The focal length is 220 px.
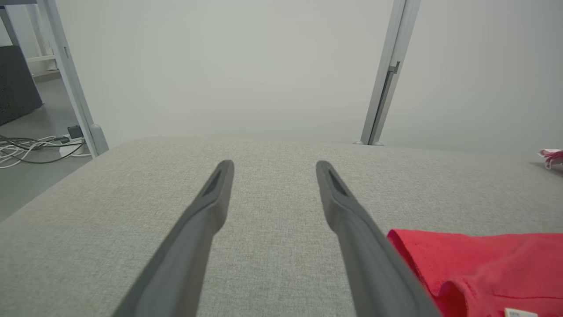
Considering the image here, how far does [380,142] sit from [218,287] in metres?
0.730

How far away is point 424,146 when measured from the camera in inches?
30.15

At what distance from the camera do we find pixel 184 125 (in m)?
0.798

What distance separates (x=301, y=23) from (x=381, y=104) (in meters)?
0.361

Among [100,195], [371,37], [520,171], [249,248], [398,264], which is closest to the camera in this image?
[398,264]

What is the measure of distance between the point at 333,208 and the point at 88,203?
33.3 centimetres

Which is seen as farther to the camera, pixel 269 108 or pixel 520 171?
pixel 269 108

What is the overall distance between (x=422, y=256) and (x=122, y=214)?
1.086 ft

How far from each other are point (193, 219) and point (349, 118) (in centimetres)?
72.7

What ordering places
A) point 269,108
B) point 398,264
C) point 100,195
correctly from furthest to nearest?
point 269,108 → point 100,195 → point 398,264

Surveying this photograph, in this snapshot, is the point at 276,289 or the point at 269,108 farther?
the point at 269,108

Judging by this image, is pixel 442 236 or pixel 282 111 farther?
pixel 282 111

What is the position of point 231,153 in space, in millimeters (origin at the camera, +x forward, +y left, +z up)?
(395, 92, -6)

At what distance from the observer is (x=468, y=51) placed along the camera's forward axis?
61.0 centimetres

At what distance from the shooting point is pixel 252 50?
0.657 meters

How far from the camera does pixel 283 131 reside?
30.55 inches

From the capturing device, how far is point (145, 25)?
64.7 centimetres

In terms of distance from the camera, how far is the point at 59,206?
26.6cm

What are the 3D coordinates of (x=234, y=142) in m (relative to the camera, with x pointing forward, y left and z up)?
(0.448, 0.098, 0.017)

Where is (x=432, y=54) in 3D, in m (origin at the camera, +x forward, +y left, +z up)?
(0.623, -0.444, 0.282)

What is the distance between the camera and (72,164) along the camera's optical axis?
1.010 metres

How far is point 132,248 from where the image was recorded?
21.1 cm

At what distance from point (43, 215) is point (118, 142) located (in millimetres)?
728
